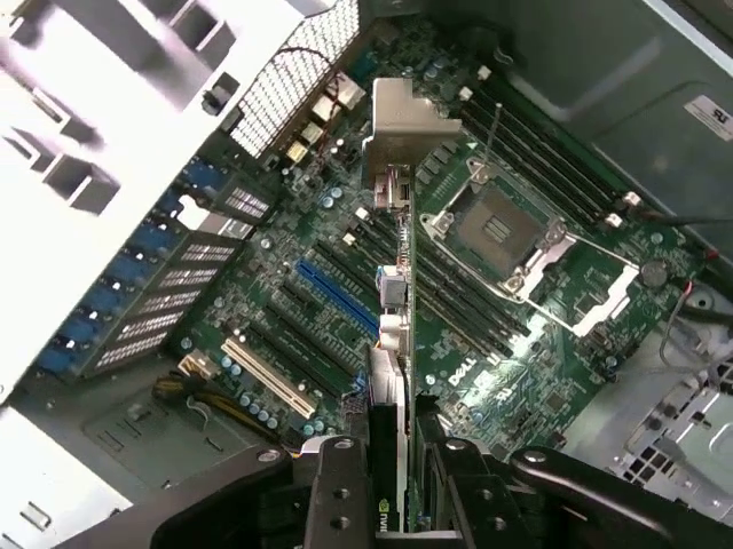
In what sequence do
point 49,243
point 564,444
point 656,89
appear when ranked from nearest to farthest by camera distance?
point 656,89 → point 564,444 → point 49,243

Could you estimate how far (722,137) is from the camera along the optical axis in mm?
239

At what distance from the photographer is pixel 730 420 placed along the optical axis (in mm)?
265

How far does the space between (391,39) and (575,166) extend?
0.534 feet

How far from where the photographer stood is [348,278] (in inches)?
13.27

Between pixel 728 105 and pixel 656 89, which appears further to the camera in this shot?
pixel 656 89

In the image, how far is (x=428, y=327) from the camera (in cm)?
34.3

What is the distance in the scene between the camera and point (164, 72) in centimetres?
35.4

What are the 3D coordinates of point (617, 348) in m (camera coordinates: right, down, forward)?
(0.192, 0.052, 0.341)

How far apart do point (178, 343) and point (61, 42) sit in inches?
10.08

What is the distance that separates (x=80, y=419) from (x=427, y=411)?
190 mm

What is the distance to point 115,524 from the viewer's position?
0.076 metres

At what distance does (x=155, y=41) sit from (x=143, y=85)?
1.36 inches

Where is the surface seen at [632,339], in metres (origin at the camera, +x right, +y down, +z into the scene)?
(0.204, 0.045, 0.341)

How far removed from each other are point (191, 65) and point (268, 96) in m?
0.148

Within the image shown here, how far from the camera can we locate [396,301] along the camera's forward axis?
0.149 m

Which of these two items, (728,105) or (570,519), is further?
(728,105)

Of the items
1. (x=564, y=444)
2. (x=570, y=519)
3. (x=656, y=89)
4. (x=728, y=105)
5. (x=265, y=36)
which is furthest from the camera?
(x=564, y=444)

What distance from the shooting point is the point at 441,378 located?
344 millimetres

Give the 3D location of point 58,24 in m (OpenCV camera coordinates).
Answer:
(-0.242, -0.202, 0.352)

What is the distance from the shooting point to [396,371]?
0.480 feet

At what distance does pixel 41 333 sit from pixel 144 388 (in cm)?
10.3

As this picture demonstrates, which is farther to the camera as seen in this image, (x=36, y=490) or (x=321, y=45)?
(x=321, y=45)
